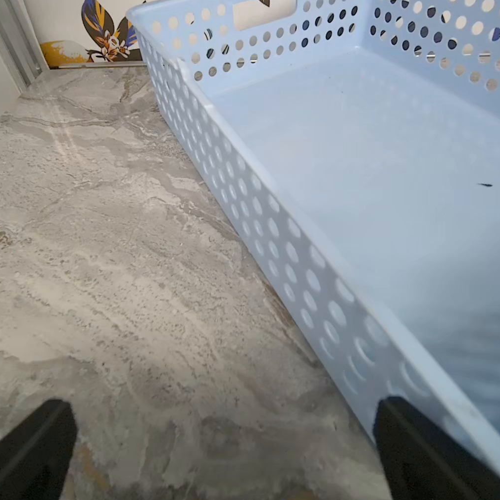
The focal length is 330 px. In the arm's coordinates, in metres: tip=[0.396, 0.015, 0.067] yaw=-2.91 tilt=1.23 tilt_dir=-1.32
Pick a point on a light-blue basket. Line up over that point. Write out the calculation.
Light-blue basket: at (445, 140)
Spot straight below the gripper: (233, 464)
Error right in the picture: about 0.170 m
Error up in the picture: about 0.197 m
Picture right, in the arm's axes = (cos(yaw), sin(yaw)) = (cos(-2.91), sin(-2.91)) = (-0.973, -0.230)
Picture up, in the arm's axes = (-sin(yaw), cos(yaw)) = (0.230, -0.973)
Move = error right * picture right + error up * picture up = 0.170 * (-0.973, -0.230) + 0.197 * (0.230, -0.973) = (-0.120, -0.231) m
Goal = tip + move = (0.396, 0.015) + (-0.120, -0.231) = (0.276, -0.216) m
Distance to move = sqrt((-0.120)^2 + (-0.231)^2) = 0.260 m
Lined up to begin with (within 0.02 m)? 0.260 >= 0.02, so no
